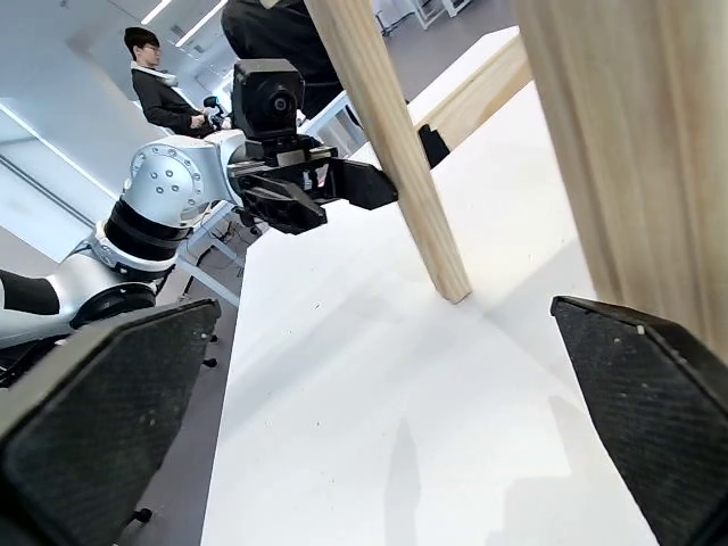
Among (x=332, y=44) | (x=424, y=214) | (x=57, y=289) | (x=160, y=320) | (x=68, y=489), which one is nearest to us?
(x=68, y=489)

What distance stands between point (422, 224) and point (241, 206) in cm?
14.5

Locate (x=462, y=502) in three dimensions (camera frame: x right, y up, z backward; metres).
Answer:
(0.042, -0.108, -0.175)

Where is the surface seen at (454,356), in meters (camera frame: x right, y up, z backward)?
(0.052, -0.047, -0.241)

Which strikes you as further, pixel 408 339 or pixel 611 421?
pixel 408 339

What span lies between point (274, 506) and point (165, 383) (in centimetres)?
22.4

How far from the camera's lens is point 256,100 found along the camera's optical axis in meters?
0.254

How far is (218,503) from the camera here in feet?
0.939

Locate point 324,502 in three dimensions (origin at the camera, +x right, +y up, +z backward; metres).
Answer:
(-0.036, -0.140, -0.227)

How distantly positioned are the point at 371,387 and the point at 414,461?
7.4 cm

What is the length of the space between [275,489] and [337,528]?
72 mm

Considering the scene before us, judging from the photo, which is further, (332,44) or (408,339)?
(408,339)

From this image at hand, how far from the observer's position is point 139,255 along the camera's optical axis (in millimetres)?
326

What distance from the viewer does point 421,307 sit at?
0.297m

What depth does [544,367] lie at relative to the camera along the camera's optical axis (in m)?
0.197

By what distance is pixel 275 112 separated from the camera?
26.4cm

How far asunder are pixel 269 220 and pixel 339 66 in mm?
111

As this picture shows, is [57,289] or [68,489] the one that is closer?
[68,489]

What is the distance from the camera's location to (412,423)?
22.4 centimetres

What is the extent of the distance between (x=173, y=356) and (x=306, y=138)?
0.243 m

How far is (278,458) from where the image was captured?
279 mm

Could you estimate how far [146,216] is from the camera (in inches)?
12.18

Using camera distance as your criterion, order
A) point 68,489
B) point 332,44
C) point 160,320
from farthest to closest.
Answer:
1. point 332,44
2. point 160,320
3. point 68,489
